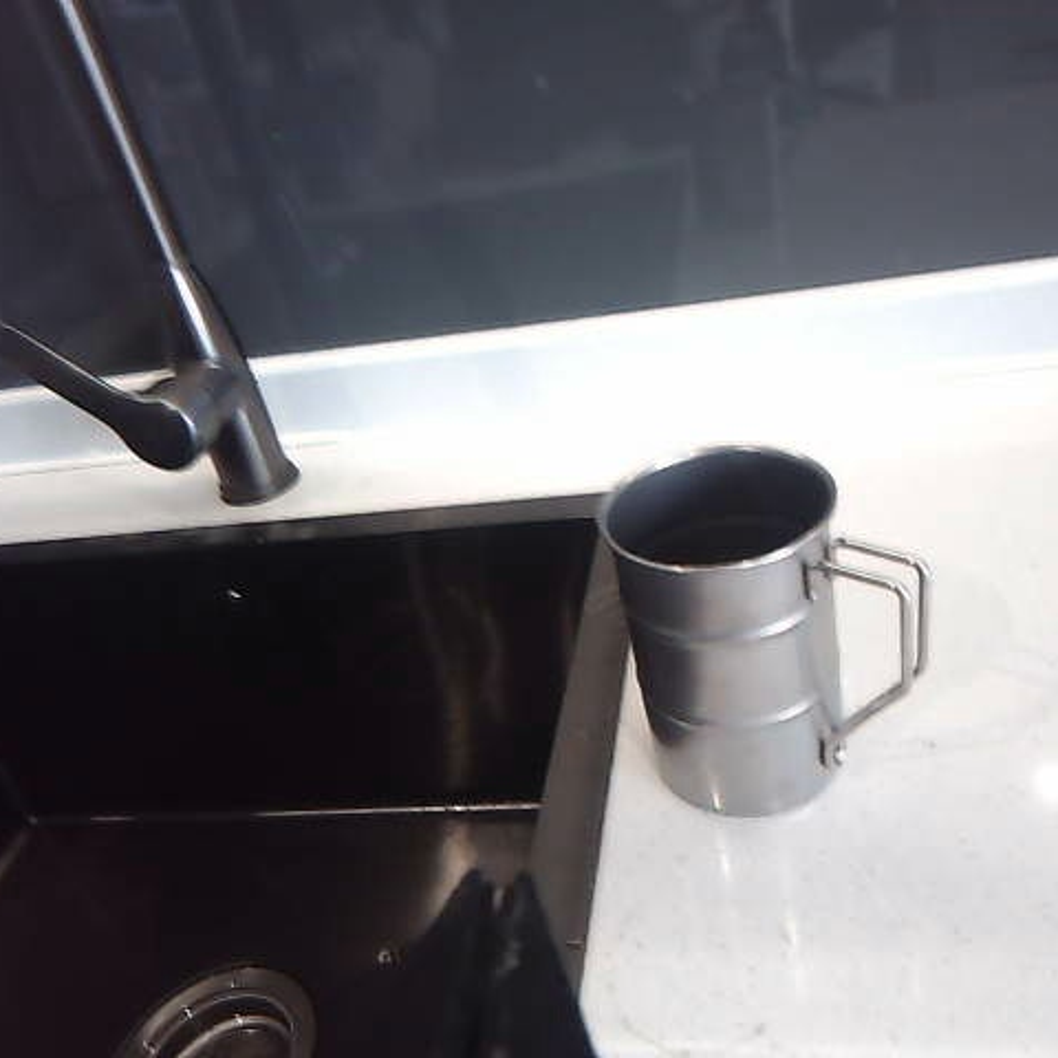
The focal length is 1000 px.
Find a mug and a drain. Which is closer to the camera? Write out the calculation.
Mug: at (752, 706), depth ≈ 31.4 cm
Drain: at (243, 1012), depth ≈ 52.4 cm
Compare the depths: 31.4 < 52.4
Closer to the camera: mug
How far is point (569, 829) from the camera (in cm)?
35.0
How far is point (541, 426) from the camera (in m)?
0.629
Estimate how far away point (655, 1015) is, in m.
0.289
